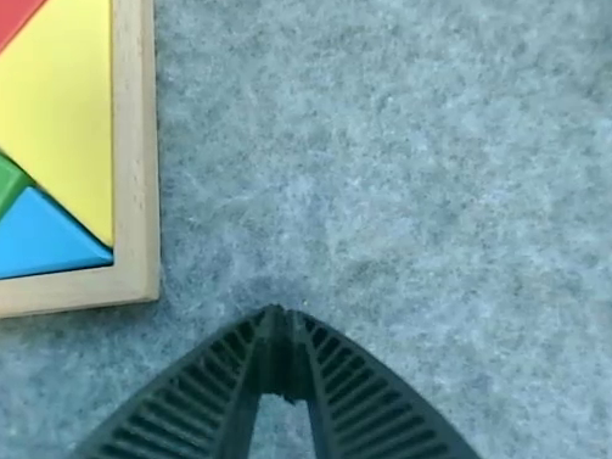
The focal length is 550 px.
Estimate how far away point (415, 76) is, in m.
0.154
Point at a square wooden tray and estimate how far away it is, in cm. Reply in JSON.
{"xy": [130, 281], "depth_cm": 14.4}
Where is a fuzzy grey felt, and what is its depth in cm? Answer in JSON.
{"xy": [428, 138], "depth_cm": 14.9}
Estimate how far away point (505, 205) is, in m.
0.143
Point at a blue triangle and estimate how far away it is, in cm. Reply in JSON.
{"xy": [35, 239], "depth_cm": 15.0}
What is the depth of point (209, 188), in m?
0.156
